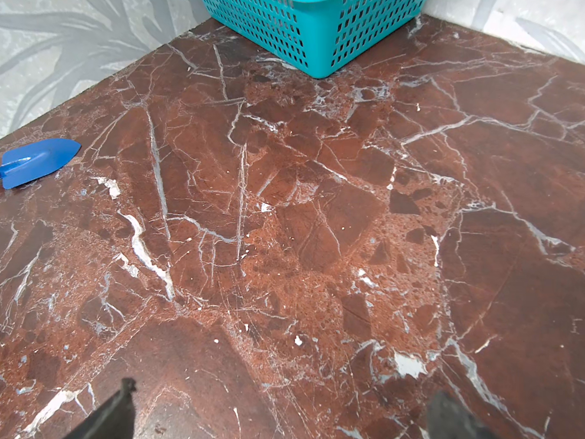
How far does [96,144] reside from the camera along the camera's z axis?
0.373m

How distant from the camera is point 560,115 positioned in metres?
0.311

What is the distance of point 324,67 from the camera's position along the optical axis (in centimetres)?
36.6

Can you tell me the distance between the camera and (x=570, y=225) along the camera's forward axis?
24.8cm

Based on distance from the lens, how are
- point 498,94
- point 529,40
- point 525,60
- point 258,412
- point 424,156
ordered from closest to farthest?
1. point 258,412
2. point 424,156
3. point 498,94
4. point 525,60
5. point 529,40

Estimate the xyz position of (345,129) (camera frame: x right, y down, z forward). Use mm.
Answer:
(58, -92, 335)

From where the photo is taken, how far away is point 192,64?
44.7 centimetres

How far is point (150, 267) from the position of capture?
266mm

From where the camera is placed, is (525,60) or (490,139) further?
(525,60)

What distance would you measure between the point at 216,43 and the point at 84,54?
221mm

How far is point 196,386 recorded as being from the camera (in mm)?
208

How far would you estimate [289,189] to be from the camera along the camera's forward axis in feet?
0.979

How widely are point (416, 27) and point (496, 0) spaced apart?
0.314 ft

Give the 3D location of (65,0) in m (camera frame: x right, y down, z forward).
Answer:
(-0.335, -0.302, 0.431)

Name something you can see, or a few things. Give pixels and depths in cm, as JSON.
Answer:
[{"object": "marble table", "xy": [284, 391], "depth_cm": 20.1}]

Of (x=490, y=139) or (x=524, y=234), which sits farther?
(x=490, y=139)

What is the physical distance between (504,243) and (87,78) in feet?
2.059

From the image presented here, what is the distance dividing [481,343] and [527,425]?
4.7 centimetres
